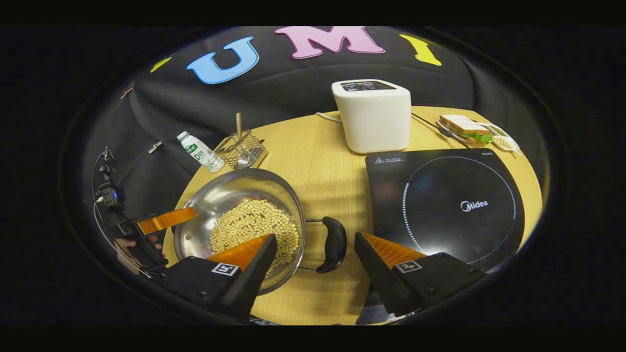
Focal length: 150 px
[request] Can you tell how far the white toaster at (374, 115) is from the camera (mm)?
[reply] Approximately 200 mm.
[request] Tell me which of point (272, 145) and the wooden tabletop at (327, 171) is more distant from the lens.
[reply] Point (272, 145).
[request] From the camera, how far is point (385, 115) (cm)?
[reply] Approximately 19.5 cm.
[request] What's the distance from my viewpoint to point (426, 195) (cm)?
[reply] Approximately 14.9 cm.
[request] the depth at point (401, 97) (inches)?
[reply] Approximately 5.9 in.
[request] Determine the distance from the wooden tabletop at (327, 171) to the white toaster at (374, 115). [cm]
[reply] Approximately 15.1 cm.
